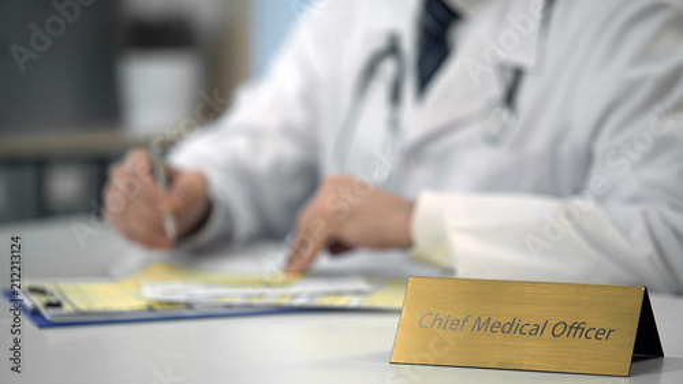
[request] Estimate the actual length of the clipboard. I need it in cm. Round it. Leave out the unit.
[reply] 30
[request] narrower than 8 centimetres, the stethoscope chest piece? (Y/N)
[reply] Y
[request] how far is the gold nameplate @ [525, 327] from the stethoscope chest piece @ [496, 122] in real life
I need it in cm. Round it. Leave out the unit.
[reply] 44
[request] which is deeper the clipboard or the stethoscope chest piece
[reply] stethoscope chest piece
[request] How much length does the gold nameplate have, in cm? Round it. Leave out the unit.
[reply] 16
[request] what depth is the gold nameplate at
I need it in cm. Round it. Leave out the unit.
[reply] 77
[request] How far does the camera sit from the pen @ [163, 186], in cm? Round it. Leave out the unit.
[reply] 116
